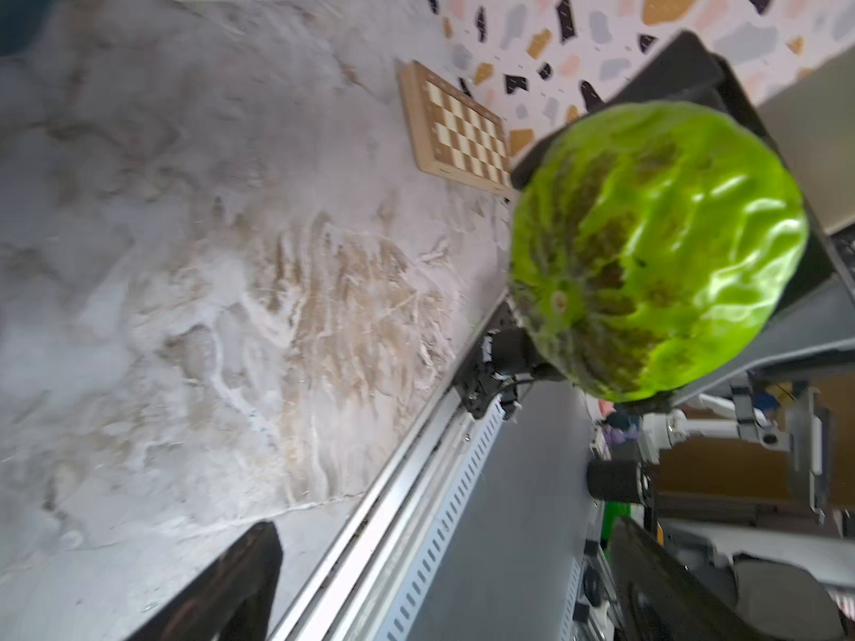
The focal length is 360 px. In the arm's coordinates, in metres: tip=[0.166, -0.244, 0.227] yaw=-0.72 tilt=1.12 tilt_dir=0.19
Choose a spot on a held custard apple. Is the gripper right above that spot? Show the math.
Held custard apple: at (655, 250)
Where the gripper would land: (170, 495)
Error right in the image ≈ -0.006 m (measured in the arm's xy plane; from this camera angle, the point appears right of the landing spot)
Error up in the image ≈ 0.056 m
Image right, in the arm's axes = (cos(yaw), sin(yaw)) = (cos(-0.72), sin(-0.72)) = (0.752, -0.659)
Image up, in the arm's axes = (-sin(yaw), cos(yaw)) = (0.659, 0.752)
Move = error right × image right + error up × image up = -0.006 × (0.752, -0.659) + 0.056 × (0.659, 0.752) = (0.032, 0.046) m
Target = tip + move = (0.166, -0.244) + (0.032, 0.046) = (0.198, -0.198) m
Distance to move = √(0.032² + 0.046²) = 0.056 m
Lined up (within 0.02 m)? 0.056 ≥ 0.02, so no
